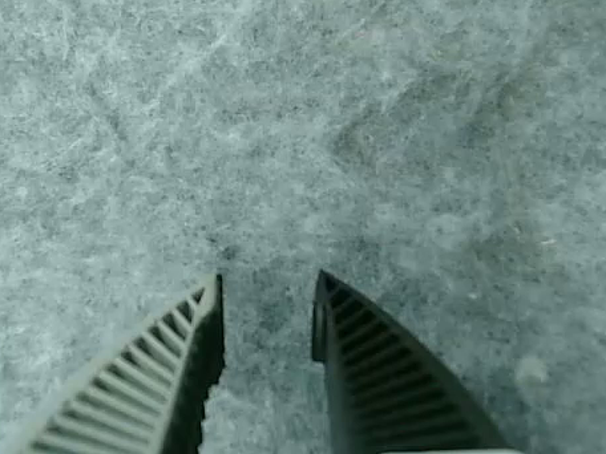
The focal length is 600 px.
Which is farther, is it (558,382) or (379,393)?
(558,382)

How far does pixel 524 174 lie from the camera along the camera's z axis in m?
0.149

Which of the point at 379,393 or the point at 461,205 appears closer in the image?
the point at 379,393

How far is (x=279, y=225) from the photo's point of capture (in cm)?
15.0

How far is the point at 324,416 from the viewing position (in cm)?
14.1

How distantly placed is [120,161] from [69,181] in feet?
0.049

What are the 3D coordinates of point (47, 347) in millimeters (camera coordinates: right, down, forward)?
(-63, 30, 148)

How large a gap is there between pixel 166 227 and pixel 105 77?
1.80 inches

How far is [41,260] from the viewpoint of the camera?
151 millimetres

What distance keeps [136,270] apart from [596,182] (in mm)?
115

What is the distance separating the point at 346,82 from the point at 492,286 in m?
0.062

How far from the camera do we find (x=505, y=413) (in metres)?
0.139

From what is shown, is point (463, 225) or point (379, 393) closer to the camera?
point (379, 393)

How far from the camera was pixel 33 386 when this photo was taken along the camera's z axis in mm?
147

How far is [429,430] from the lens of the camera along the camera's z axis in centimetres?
9.3

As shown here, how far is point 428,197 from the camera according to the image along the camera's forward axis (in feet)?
0.489

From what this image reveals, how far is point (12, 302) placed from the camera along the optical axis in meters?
0.151

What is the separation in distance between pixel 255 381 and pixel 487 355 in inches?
2.15

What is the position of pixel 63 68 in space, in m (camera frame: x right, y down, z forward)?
(-0.066, -0.043, 0.162)

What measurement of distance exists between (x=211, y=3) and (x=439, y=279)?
0.313 ft

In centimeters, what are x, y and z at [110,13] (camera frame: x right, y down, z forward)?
(-5.3, -5.9, 16.4)
